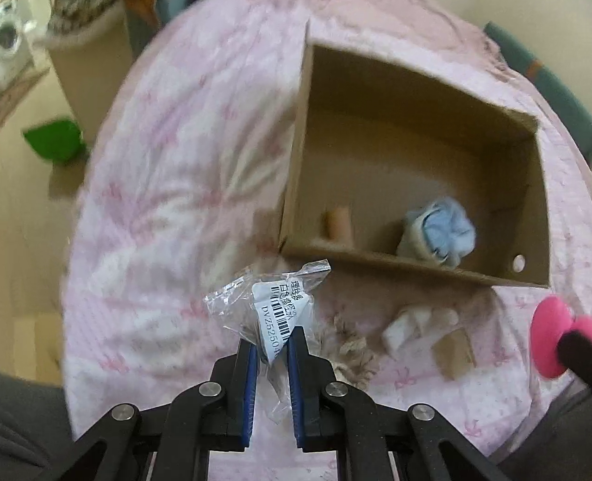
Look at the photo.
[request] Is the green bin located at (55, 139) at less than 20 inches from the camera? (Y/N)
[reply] N
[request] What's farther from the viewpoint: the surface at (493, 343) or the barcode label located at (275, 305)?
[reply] surface at (493, 343)
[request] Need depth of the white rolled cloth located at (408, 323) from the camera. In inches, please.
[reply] 9.2
